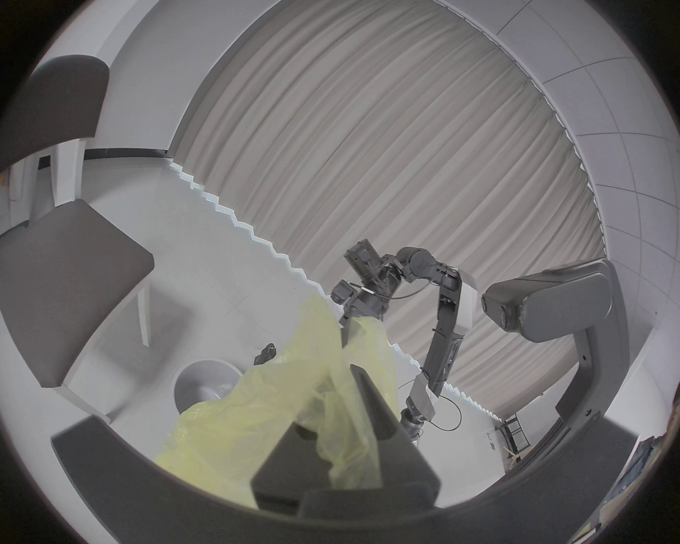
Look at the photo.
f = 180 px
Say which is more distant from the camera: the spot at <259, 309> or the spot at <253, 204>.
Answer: The spot at <253, 204>.
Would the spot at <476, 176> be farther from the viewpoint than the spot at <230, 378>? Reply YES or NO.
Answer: YES.
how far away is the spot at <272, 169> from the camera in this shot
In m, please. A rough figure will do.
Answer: 1.3 metres.
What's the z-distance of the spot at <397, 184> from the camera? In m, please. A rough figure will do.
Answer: 1.2 metres.
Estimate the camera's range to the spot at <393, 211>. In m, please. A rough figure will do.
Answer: 1.3 metres.
